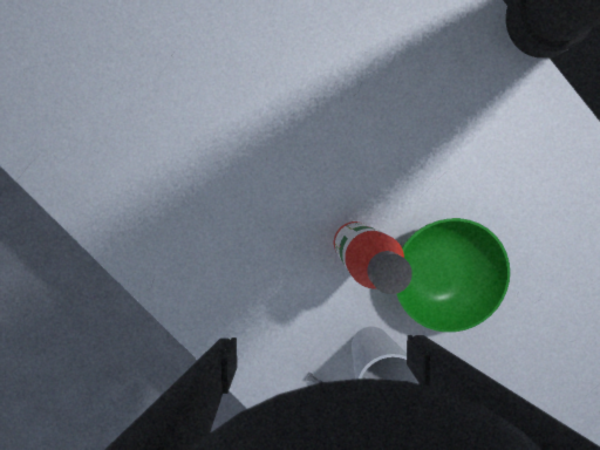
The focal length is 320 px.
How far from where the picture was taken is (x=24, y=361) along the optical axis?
22.99 inches

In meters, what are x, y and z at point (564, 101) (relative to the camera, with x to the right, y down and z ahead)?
(0.305, -0.142, 0.371)

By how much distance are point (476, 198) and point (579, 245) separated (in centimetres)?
14.0

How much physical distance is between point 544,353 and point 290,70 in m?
0.46

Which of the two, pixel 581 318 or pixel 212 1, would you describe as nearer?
pixel 212 1

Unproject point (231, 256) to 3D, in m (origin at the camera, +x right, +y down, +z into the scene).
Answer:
(-0.082, 0.037, 0.384)

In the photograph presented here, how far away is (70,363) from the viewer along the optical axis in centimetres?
65.2

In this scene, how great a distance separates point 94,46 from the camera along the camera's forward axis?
358 mm

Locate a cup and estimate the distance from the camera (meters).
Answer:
(374, 349), 0.326 meters

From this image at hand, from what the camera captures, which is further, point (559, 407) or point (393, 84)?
point (559, 407)

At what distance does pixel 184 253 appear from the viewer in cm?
38.3

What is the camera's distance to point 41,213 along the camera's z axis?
35.87 inches

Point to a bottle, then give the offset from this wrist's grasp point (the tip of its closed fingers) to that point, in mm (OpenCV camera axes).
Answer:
(370, 259), offset (44, -30, 101)

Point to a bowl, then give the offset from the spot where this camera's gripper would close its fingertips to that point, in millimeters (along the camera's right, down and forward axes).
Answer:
[455, 274], offset (176, 3, 241)

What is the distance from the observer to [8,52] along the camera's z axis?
358 millimetres

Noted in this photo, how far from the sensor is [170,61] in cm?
36.1

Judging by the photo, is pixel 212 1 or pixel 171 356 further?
pixel 171 356

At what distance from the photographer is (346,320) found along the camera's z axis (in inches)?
15.52

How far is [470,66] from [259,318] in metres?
0.38

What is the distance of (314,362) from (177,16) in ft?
1.42
